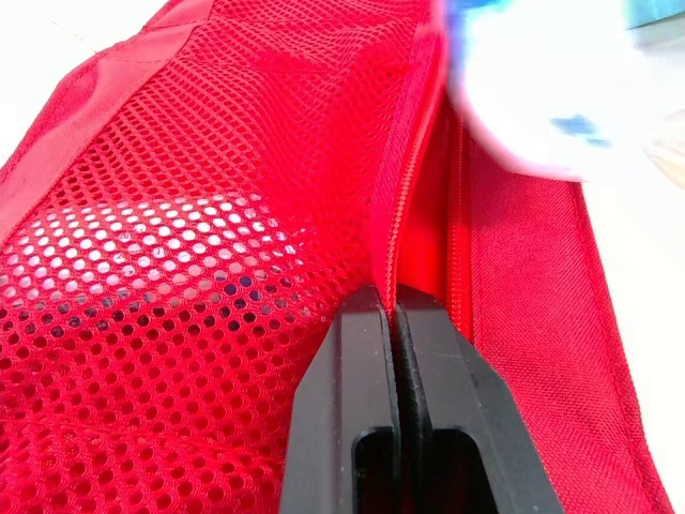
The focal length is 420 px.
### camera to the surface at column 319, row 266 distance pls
Approximately 9.7 centimeters

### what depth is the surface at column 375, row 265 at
Approximately 9.4 centimeters

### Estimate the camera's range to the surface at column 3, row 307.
Approximately 9.4 centimeters

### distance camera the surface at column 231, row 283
Approximately 9.7 centimeters

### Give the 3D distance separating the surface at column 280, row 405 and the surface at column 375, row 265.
Approximately 3.6 centimeters

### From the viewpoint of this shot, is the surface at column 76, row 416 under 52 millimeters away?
No

